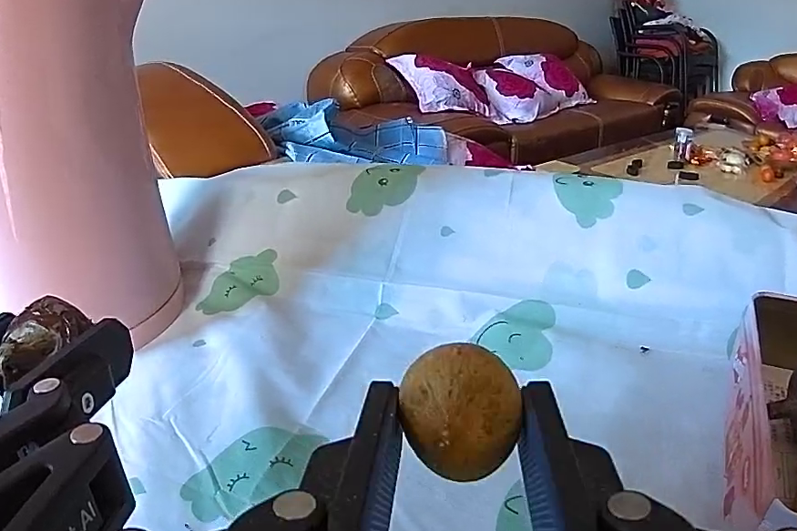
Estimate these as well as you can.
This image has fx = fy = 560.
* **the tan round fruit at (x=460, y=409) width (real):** 1.0 inches.
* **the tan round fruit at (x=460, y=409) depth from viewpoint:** 4.2 inches.
